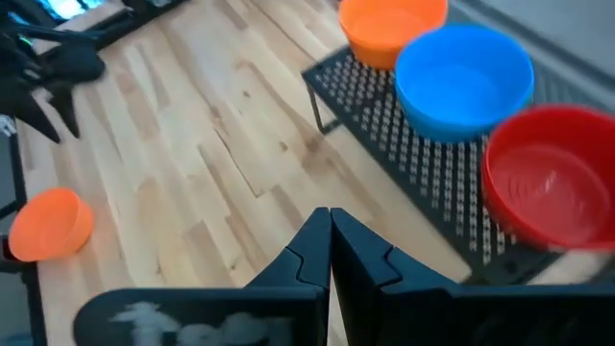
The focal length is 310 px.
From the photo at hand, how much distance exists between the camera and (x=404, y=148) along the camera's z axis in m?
0.329

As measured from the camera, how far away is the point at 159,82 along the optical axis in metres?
0.643

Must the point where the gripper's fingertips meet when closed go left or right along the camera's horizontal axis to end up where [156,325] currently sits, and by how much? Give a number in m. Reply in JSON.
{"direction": "left", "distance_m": 0.028}

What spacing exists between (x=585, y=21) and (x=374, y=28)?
1.789 metres

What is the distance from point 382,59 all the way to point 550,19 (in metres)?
1.782

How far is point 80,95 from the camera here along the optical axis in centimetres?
67.3

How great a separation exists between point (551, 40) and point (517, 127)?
67.01 inches

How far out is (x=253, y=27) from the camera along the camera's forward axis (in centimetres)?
66.6

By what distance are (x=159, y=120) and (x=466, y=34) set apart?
525 mm

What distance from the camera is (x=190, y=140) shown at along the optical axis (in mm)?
560

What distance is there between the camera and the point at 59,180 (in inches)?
22.68

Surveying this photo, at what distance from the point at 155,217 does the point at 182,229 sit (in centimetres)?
5.6

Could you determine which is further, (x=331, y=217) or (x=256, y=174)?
(x=256, y=174)

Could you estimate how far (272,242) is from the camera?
1.480ft

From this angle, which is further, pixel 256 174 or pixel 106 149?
pixel 106 149

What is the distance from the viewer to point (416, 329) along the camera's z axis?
4.4 cm

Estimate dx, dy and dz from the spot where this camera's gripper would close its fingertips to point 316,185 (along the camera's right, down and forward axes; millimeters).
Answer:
(6, 0, 369)

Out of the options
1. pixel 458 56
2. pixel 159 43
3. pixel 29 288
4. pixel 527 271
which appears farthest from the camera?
pixel 159 43

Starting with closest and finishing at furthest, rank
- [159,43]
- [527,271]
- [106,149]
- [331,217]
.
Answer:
1. [331,217]
2. [527,271]
3. [106,149]
4. [159,43]

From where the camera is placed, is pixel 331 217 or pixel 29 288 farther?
pixel 29 288

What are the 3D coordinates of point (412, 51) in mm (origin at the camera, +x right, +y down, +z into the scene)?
(109, -123, 316)

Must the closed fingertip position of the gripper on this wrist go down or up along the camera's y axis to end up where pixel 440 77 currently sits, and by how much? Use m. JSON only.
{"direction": "up", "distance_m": 0.120}

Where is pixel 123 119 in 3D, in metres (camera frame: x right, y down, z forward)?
(-0.362, -0.105, 0.616)

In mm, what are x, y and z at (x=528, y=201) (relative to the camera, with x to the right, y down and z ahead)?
(192, 25, 266)

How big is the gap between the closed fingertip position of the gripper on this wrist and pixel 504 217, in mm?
201

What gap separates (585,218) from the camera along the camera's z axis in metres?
0.252

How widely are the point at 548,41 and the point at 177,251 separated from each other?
1875mm
